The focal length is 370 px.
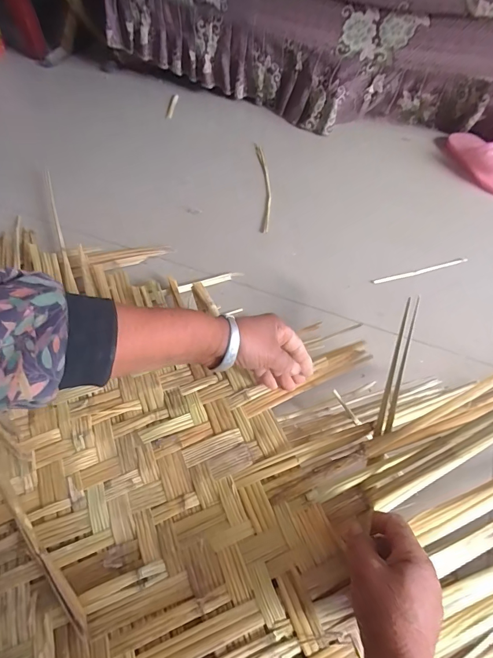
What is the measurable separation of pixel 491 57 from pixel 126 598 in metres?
1.06

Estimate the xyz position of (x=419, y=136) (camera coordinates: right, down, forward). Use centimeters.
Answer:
(41.6, -46.2, 90.2)

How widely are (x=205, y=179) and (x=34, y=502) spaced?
1127 millimetres

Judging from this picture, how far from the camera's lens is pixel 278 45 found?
901mm

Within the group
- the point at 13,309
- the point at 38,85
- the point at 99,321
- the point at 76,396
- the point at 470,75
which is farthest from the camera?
the point at 38,85

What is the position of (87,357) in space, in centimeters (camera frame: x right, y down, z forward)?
(-12.6, 2.3, 29.7)

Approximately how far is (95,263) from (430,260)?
59.9 cm

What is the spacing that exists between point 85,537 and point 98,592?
5.7cm

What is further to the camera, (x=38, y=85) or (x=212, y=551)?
(x=38, y=85)

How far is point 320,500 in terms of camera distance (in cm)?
38.0

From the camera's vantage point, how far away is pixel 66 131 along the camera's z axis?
1.46m

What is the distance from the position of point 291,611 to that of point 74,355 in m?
0.30

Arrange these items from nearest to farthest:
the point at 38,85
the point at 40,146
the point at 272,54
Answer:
the point at 272,54, the point at 38,85, the point at 40,146

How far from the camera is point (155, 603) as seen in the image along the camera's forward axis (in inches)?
14.20

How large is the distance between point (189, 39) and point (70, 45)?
523mm

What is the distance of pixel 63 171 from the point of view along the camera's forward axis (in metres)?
1.61

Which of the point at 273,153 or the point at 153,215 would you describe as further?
the point at 153,215

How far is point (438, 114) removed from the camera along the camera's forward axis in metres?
0.89

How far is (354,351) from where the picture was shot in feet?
1.59

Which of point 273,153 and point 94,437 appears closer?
point 94,437

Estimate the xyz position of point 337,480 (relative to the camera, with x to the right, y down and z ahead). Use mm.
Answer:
(92, 154, 382)

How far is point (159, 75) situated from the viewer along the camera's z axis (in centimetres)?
112.6

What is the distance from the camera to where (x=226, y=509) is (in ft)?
1.30
